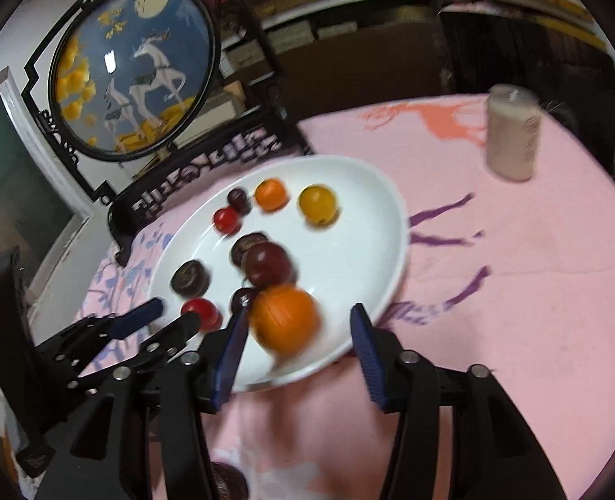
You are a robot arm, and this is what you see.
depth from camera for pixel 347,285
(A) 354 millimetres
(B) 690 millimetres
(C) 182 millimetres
C
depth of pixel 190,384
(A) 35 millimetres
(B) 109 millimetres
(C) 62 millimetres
C
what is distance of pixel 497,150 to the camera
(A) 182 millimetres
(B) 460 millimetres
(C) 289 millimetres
A
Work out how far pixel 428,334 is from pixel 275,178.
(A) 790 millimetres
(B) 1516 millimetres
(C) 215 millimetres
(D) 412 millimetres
C
